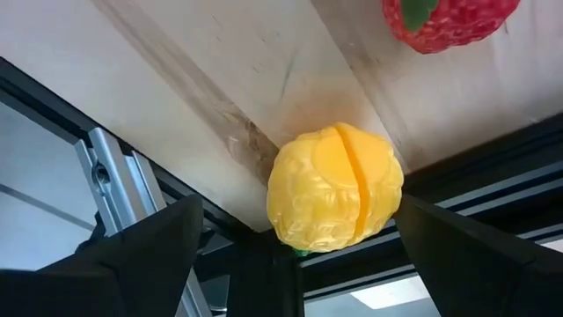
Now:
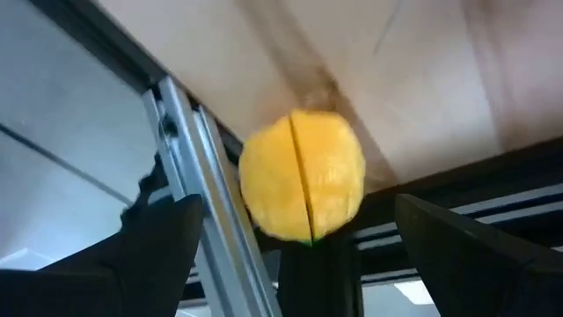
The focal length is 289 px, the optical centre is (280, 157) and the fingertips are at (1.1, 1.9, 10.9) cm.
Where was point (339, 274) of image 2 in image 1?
[280, 294]
